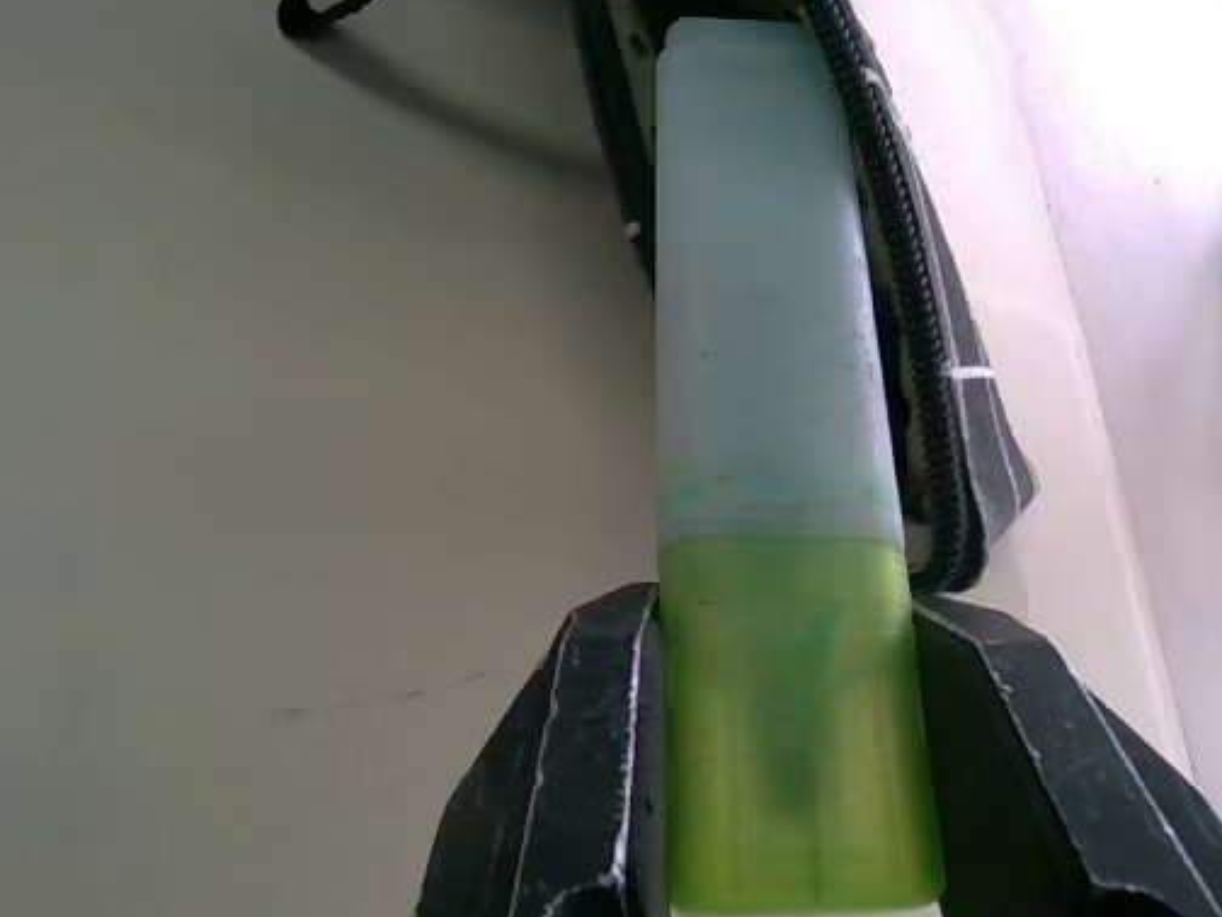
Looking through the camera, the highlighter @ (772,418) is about 9.8cm away.
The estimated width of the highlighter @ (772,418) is 2.4cm.
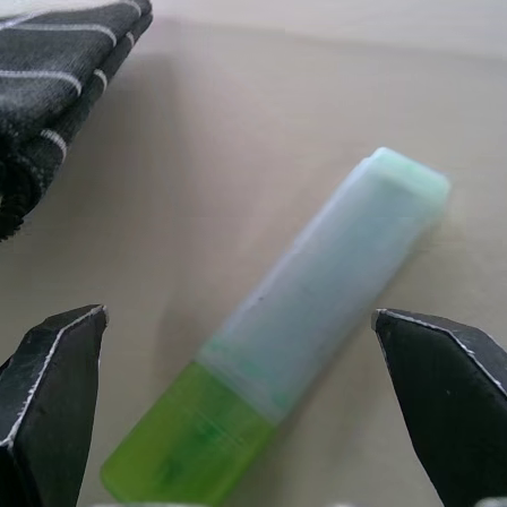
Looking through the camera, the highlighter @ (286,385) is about 10.4cm away.
